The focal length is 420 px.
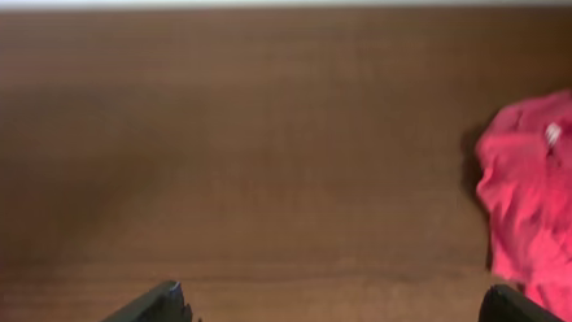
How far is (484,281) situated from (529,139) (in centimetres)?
17.0

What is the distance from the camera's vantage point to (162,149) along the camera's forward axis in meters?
0.505

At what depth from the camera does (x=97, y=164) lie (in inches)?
19.63

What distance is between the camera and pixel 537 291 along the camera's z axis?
0.395 m

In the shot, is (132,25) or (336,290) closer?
(336,290)

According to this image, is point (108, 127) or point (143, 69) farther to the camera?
point (143, 69)

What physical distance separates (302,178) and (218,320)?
0.555 ft

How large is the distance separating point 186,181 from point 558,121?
17.60 inches

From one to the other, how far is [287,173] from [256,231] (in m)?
0.076

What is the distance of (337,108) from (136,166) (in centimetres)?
24.6

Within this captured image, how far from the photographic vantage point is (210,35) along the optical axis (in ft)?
1.963

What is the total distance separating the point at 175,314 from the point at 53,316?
38.9 cm

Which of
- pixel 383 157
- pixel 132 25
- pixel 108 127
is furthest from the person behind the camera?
pixel 132 25

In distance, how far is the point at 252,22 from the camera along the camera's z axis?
0.611 metres

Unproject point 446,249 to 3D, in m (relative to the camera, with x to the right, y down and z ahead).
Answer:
(0.170, 0.094, 0.429)

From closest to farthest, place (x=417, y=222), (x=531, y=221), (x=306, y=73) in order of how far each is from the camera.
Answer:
(x=531, y=221) < (x=417, y=222) < (x=306, y=73)

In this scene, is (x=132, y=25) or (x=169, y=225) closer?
(x=169, y=225)

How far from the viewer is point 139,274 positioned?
43.2 cm

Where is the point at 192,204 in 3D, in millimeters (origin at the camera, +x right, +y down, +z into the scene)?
(-99, 47, 468)

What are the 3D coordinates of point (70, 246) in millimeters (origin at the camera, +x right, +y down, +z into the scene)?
(-215, 85, 450)

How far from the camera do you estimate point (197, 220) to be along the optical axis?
45.9 cm

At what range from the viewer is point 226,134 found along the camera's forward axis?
0.514 m

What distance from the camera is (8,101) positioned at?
0.548 metres
